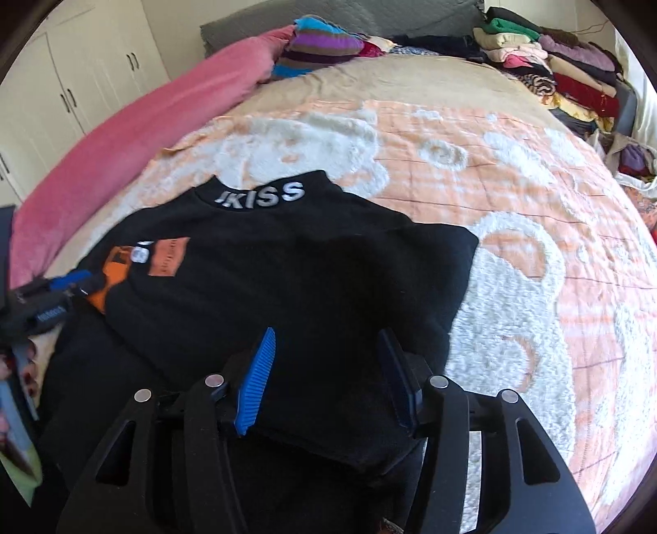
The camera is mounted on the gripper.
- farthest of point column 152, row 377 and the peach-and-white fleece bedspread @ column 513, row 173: The peach-and-white fleece bedspread @ column 513, row 173
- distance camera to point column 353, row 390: 4.6 inches
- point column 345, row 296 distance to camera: 5.9 inches
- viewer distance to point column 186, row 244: 8.4 inches
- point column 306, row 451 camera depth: 4.0 inches
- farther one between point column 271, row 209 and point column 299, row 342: Point column 271, row 209
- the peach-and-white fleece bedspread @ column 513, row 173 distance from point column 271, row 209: 10.9 inches
